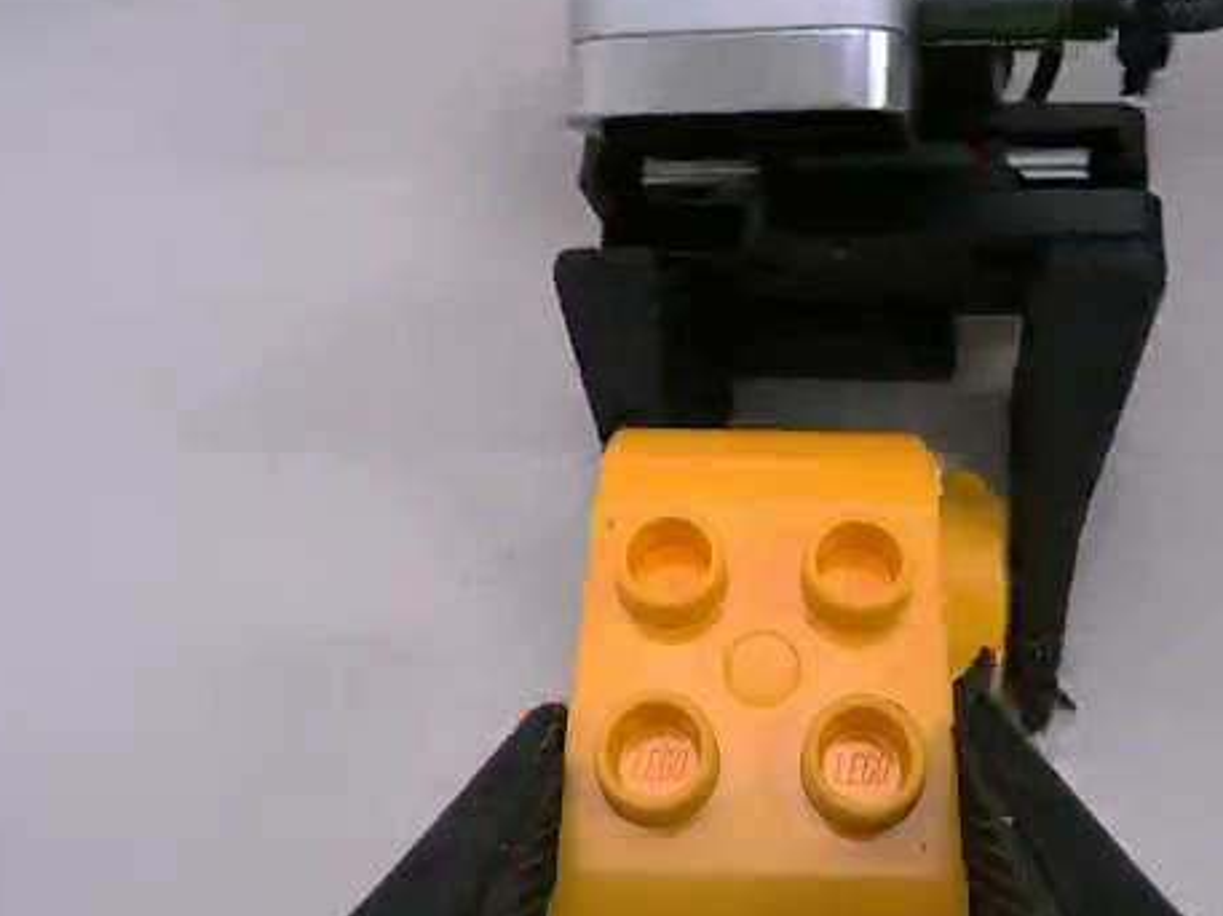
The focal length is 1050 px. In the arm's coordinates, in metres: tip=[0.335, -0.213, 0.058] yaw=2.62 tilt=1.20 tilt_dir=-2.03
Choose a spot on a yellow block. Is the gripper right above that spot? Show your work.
Yellow block: at (761, 815)
Spot straight below the gripper: (761, 756)
Gap right in the picture ≈ 0.001 m
Gap up in the picture ≈ -0.008 m
Picture right, in the arm's axes = (cos(yaw), sin(yaw)) = (cos(2.62), sin(2.62)) = (-0.867, 0.498)
Picture up, in the arm's axes = (-sin(yaw), cos(yaw)) = (-0.498, -0.867)
Move = gap right × picture right + gap up × picture up = 0.001 × (-0.867, 0.498) + (-0.008) × (-0.498, -0.867) = (0.003, 0.007) m
New position = tip + move = (0.335, -0.213) + (0.003, 0.007) = (0.338, -0.206) m
Length of the move = √(0.003² + 0.007²) = 0.008 m
Lined up (within 0.02 m)? 0.008 < 0.02, so yes
